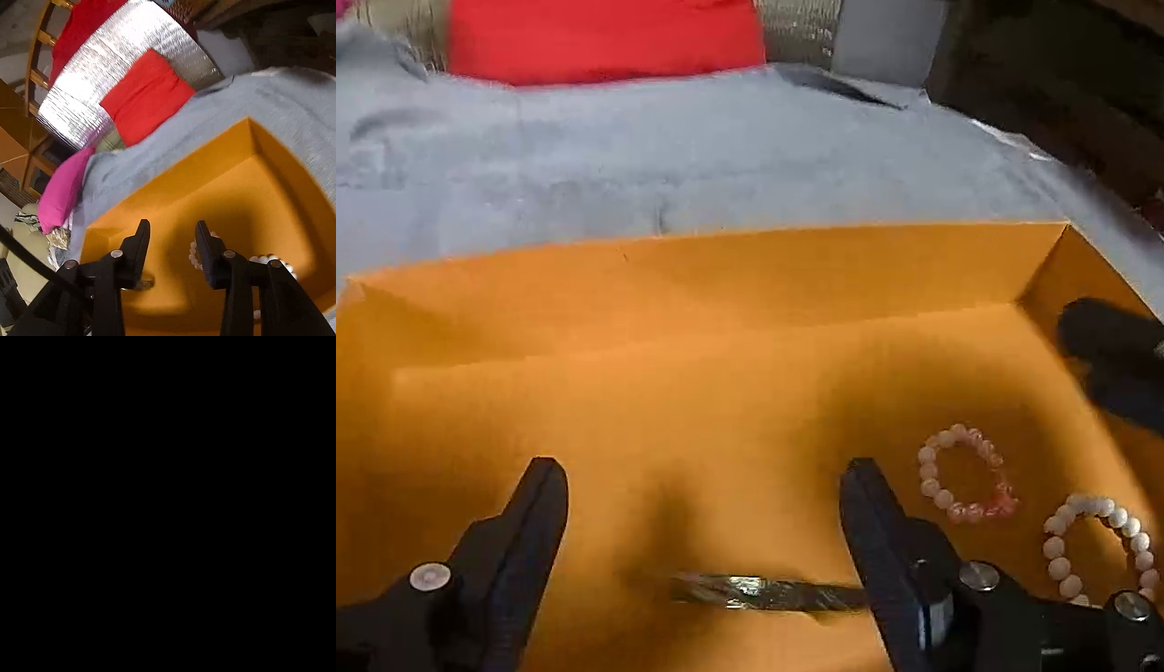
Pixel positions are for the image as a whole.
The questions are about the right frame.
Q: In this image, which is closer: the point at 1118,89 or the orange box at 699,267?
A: The orange box at 699,267
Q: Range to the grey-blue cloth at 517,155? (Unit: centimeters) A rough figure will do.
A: 38 cm
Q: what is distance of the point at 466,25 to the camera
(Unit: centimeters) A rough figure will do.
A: 53 cm
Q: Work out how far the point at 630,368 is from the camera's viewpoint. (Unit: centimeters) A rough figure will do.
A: 24 cm
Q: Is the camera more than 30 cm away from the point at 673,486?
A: No
